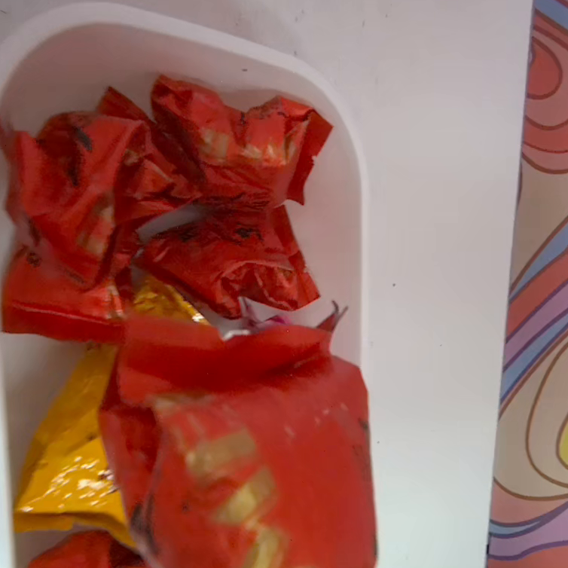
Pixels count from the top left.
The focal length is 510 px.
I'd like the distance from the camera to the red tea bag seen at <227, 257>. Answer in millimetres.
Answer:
224 mm
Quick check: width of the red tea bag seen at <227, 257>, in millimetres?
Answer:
47 mm
